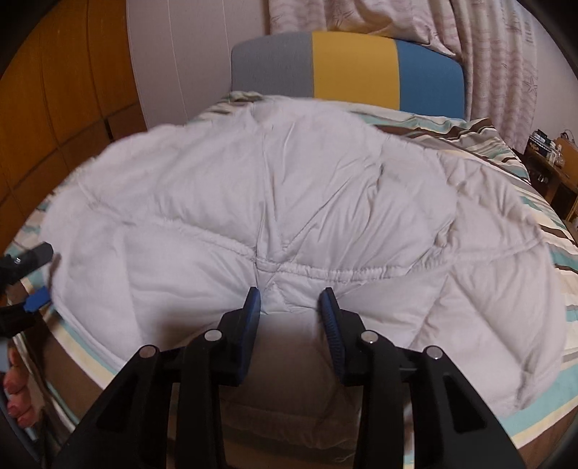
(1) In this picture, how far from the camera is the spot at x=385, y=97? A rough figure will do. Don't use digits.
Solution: seven hundred thirty-nine millimetres
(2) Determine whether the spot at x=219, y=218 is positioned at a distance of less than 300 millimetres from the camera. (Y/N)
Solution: Y
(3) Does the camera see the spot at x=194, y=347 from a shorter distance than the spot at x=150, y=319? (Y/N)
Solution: Y
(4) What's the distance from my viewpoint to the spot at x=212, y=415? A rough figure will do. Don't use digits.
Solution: forty-three millimetres
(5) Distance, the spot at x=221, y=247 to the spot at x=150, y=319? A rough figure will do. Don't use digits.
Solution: sixty-two millimetres
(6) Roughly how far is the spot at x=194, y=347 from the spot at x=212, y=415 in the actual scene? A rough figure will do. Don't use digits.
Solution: twenty-nine millimetres
